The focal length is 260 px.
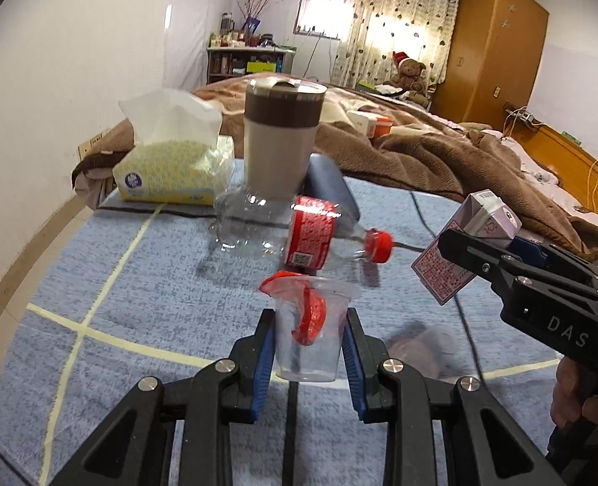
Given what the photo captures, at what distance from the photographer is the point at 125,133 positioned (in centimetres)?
47.3

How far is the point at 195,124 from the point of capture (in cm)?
25.1

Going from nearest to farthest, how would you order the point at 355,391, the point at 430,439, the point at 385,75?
1. the point at 430,439
2. the point at 355,391
3. the point at 385,75

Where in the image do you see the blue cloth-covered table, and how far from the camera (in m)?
(99, 287), 0.174 m

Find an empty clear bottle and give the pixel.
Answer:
(293, 228)

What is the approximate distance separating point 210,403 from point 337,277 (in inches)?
7.01

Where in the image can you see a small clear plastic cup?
(310, 330)

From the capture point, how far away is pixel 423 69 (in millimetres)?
1847

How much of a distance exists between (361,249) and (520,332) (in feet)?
0.691

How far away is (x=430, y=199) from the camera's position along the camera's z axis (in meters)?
0.372

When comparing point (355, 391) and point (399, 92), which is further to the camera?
point (399, 92)

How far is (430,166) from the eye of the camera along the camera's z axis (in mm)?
592

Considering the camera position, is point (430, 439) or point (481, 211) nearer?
point (430, 439)

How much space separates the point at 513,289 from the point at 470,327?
15.6 cm

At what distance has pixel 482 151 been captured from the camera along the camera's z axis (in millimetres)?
577

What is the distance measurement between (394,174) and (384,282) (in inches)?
14.38

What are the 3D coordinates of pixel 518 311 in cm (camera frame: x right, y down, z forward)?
(8.7, 2.7, 7.4)

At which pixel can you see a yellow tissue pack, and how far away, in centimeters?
[170,168], 24.6 centimeters

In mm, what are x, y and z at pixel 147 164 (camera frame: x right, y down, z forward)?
(-165, -86, 242)

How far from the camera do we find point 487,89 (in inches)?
51.71

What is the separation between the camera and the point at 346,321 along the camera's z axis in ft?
0.358
